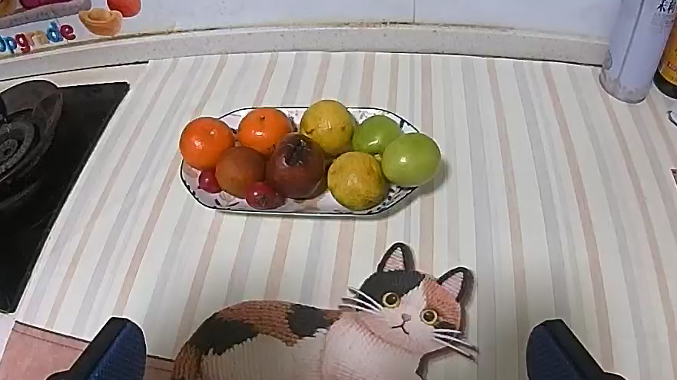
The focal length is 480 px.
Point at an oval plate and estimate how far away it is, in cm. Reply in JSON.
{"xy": [215, 203], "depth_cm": 50.5}
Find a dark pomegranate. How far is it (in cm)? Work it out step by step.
Location: (296, 166)
Edge pixels: (295, 199), (298, 133)
Size in pixels = √((298 - 295)² + (199 - 133)²) = 66 px
Actual size ≈ 6.7 cm
Distance from the camera = focal length · actual size / size in pixels = 480 · 6.7 / 66 = 48.7 cm
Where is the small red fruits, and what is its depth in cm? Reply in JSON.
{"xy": [263, 195], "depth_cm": 47.5}
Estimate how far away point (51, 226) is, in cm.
52.5
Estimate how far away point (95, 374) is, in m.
0.087
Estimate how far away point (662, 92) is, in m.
0.585
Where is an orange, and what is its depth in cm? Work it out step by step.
Location: (207, 141)
Edge pixels: (186, 162), (222, 121)
Size in pixels = √((222 - 186)² + (162 - 121)²) = 55 px
Actual size ≈ 6.1 cm
Distance from the camera = focal length · actual size / size in pixels = 480 · 6.1 / 55 = 53.2 cm
